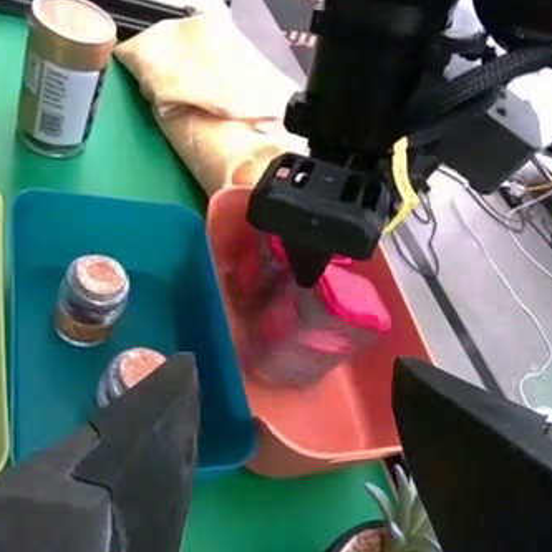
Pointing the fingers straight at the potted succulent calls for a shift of 6 cm right and 18 cm down.
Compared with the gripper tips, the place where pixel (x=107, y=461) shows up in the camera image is lower.
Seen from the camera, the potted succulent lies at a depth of 28 cm.
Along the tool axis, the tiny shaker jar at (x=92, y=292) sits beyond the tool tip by 20 cm.
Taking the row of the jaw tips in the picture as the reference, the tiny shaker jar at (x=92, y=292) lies above it.
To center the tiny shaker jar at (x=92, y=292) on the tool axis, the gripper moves 11 cm left and 6 cm down.
